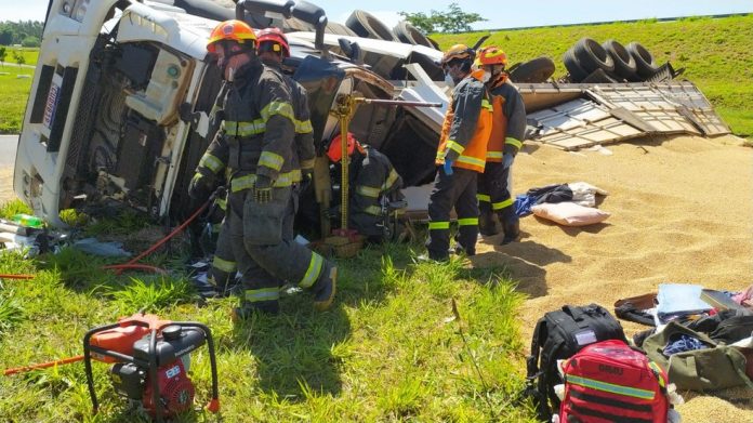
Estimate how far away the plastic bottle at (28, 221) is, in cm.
537.5
